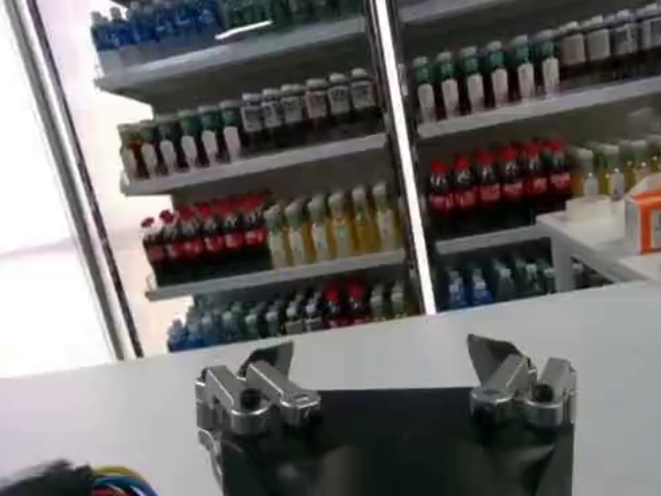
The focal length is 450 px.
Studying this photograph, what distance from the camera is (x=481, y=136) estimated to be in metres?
1.53

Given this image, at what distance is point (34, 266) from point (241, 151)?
5.179 feet

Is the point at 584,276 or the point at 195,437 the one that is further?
the point at 584,276

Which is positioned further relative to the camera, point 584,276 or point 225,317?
point 225,317

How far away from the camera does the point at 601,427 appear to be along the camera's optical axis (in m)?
0.34

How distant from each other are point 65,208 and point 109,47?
3.472ft

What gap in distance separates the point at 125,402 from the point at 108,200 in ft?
6.20

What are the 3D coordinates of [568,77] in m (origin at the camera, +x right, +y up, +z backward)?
(0.709, 0.507, -1.268)

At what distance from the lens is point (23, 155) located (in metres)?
2.28

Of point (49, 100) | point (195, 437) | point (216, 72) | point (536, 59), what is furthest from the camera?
point (49, 100)

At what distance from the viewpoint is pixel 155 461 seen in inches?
17.22

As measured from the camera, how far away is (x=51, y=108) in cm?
219.9

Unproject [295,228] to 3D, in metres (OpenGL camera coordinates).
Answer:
(-0.108, 0.062, -1.447)

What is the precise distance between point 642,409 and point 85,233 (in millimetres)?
2427

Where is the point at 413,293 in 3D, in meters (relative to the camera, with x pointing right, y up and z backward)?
(0.259, -0.139, -1.357)

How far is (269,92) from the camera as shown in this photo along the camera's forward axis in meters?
1.43

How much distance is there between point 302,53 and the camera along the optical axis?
1.49 meters

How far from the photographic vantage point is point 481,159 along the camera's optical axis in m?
1.32

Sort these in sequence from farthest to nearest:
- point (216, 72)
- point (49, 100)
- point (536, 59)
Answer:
1. point (49, 100)
2. point (216, 72)
3. point (536, 59)

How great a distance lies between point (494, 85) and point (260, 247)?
2.901 feet

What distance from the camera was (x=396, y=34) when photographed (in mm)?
1187

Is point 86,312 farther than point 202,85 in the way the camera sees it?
Yes

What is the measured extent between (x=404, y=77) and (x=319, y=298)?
75.8 cm
